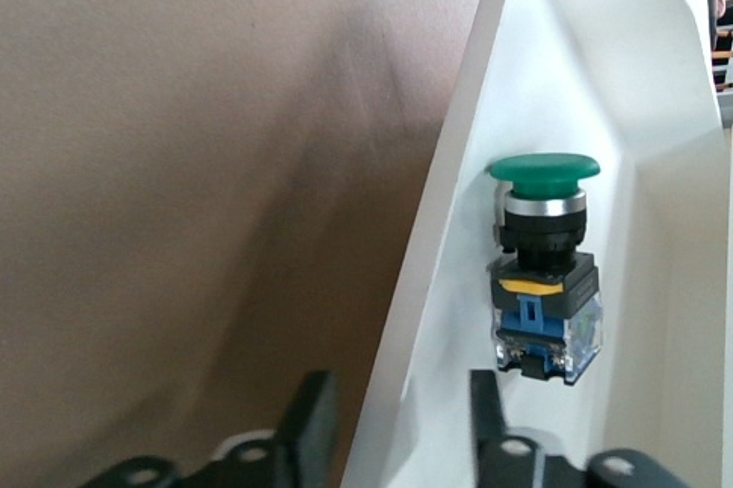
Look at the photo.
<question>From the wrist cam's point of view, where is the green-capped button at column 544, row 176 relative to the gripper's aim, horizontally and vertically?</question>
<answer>right by 0.045 meters; up by 0.061 meters</answer>
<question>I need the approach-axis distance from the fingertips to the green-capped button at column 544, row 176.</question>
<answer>0.034 meters</answer>
